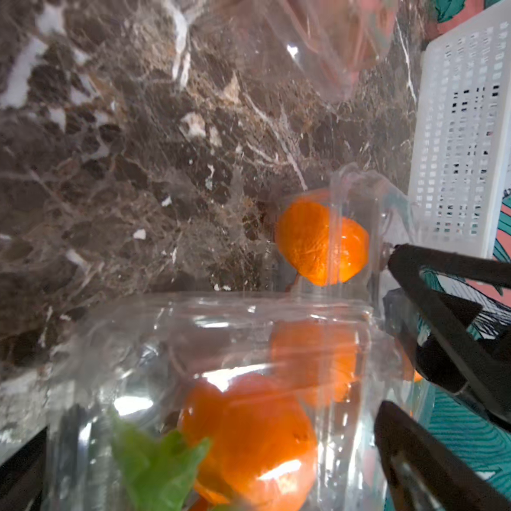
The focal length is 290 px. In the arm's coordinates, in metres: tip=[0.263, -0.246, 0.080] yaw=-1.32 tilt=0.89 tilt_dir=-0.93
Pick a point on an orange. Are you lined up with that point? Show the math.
Orange: at (302, 233)
Where the gripper would land if lowered straight down: (129, 352)
Error right in the picture ≈ 0.089 m
Error up in the picture ≈ 0.048 m
Picture right, in the arm's axes = (cos(yaw), sin(yaw)) = (cos(-1.32), sin(-1.32)) = (0.248, -0.969)
Picture up, in the arm's axes = (-sin(yaw), cos(yaw)) = (0.969, 0.248)
Move = error right · picture right + error up · picture up = 0.089 · (0.248, -0.969) + 0.048 · (0.969, 0.248) = (0.069, -0.074) m
Target = tip + move = (0.263, -0.246) + (0.069, -0.074) = (0.332, -0.320) m
Distance to move = √(0.069² + (-0.074)²) = 0.101 m
Lined up (within 0.02 m)? 0.101 ≥ 0.02, so no
